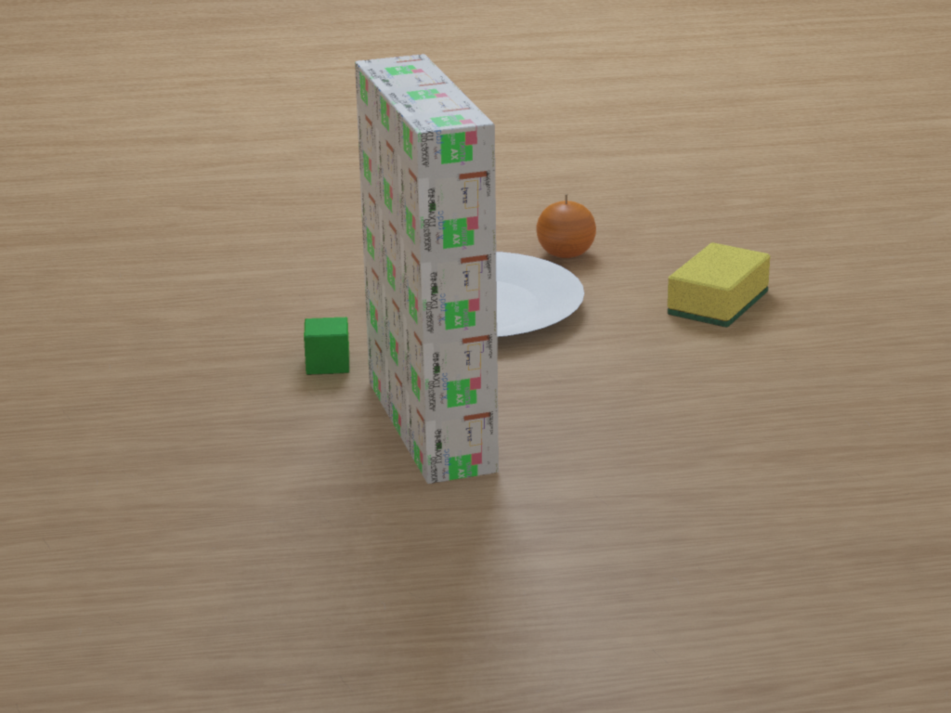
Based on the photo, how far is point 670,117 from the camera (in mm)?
2296

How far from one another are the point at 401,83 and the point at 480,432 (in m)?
0.284

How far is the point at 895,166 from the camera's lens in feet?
6.967

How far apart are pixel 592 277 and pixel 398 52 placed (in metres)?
0.831

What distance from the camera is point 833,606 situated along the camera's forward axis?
1310mm

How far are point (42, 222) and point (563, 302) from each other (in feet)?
2.018

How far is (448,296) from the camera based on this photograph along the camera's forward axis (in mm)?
1411

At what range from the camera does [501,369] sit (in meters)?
1.663

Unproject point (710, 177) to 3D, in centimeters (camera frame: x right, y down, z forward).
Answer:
(26.9, -20.4, 210.0)

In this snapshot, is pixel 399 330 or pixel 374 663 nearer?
pixel 374 663

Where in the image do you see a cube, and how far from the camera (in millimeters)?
(326, 345), 1645 millimeters

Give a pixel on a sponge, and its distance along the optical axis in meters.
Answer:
[718, 284], 1.726 meters

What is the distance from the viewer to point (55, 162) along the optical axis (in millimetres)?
2182

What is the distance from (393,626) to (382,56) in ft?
4.591

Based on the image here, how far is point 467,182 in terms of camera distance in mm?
1376

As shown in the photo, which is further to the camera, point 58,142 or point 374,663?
point 58,142

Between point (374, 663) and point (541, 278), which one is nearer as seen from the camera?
point (374, 663)

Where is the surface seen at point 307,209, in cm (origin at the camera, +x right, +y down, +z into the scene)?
(-18.5, -16.2, 203.0)

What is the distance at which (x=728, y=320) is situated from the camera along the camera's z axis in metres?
1.735
